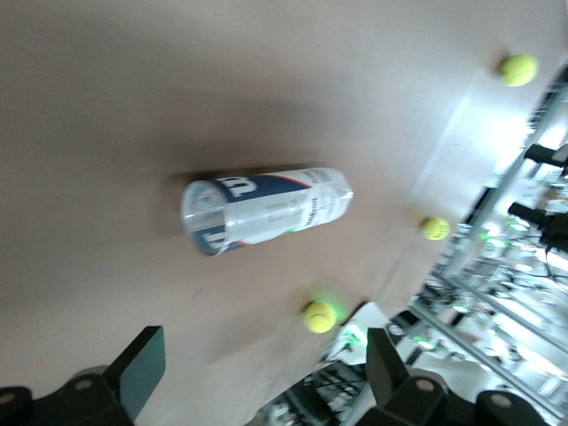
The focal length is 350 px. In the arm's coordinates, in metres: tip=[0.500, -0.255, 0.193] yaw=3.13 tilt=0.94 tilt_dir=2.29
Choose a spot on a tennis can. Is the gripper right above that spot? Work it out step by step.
Tennis can: pixel (265, 209)
Where the gripper would land: (104, 176)
Error right in the picture ≈ 0.115 m
Error up in the picture ≈ -0.069 m
Picture right, in the arm's axes = (cos(yaw), sin(yaw)) = (cos(3.13), sin(3.13)) = (-1.000, 0.012)
Picture up, in the arm's axes = (-sin(yaw), cos(yaw)) = (-0.012, -1.000)
Move = error right * picture right + error up * picture up = 0.115 * (-1.000, 0.012) + (-0.069) * (-0.012, -1.000) = (-0.114, 0.070) m
New position = tip + move = (0.500, -0.255) + (-0.114, 0.070) = (0.386, -0.185) m
Distance to move = sqrt((-0.114)^2 + 0.070^2) = 0.134 m
Lined up (within 0.02 m)? 0.134 >= 0.02, so no
